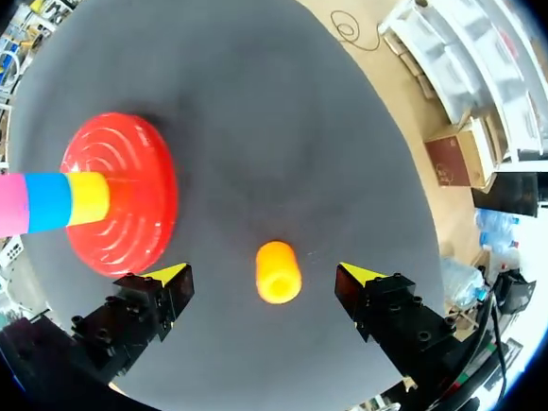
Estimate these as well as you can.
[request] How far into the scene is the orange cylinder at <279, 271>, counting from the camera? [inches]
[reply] Roughly 4.9 inches.
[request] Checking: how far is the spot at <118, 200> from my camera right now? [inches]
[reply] Maybe 5.5 inches.
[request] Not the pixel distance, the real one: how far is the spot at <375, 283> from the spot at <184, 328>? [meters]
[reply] ~0.215 meters
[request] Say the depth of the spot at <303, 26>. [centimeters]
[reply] I'd say 14.9 centimeters.
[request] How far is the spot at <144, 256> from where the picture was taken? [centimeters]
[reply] About 15.0 centimeters from the camera.
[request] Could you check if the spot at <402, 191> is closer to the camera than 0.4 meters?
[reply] Yes.
